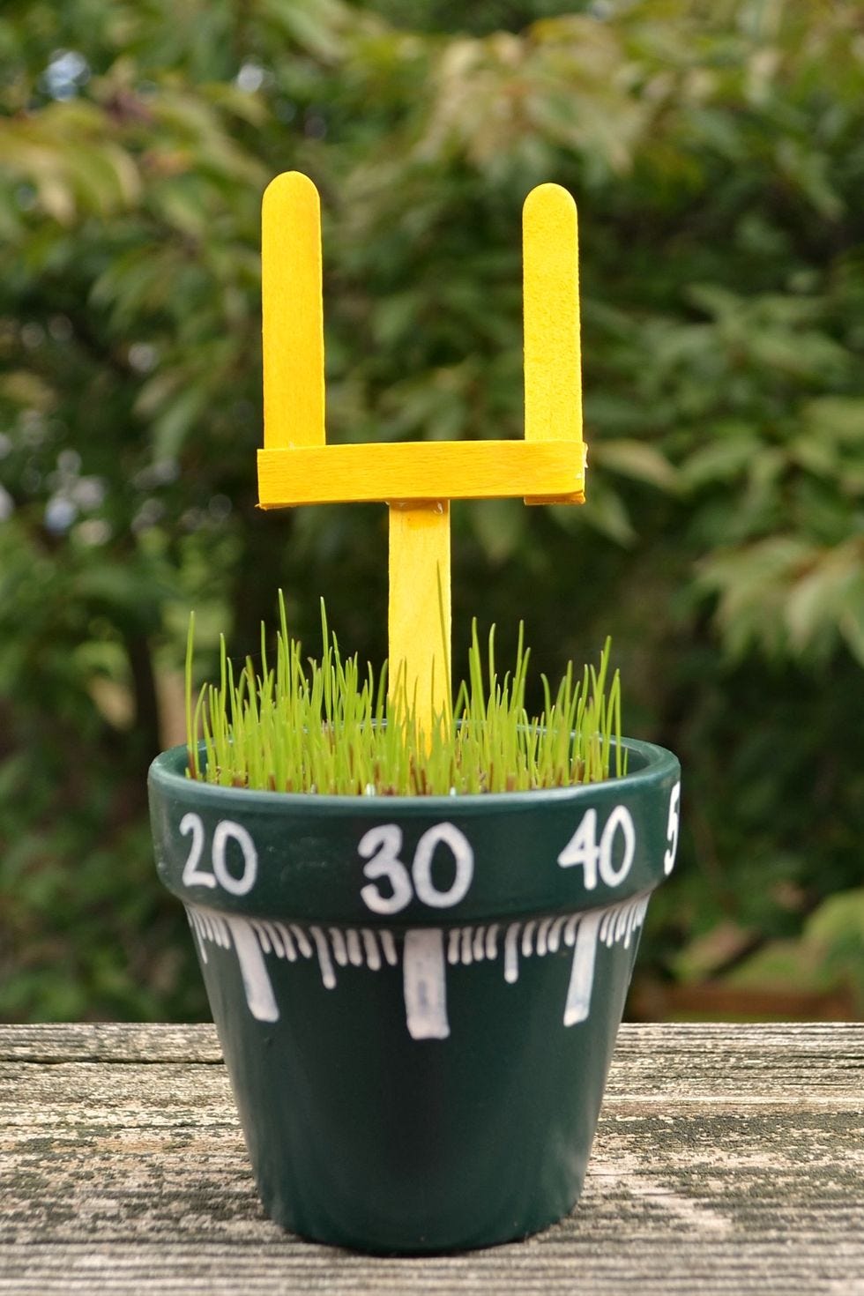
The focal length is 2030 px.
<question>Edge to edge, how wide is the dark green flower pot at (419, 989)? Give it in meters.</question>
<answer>0.08 meters</answer>
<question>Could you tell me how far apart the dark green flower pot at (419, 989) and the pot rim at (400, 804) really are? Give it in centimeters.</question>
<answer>3 centimeters</answer>
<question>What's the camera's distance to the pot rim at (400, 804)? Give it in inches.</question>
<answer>13 inches</answer>
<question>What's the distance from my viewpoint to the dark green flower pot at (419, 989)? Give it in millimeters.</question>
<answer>345 millimeters</answer>
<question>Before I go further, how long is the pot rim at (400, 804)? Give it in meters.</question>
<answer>0.09 meters</answer>
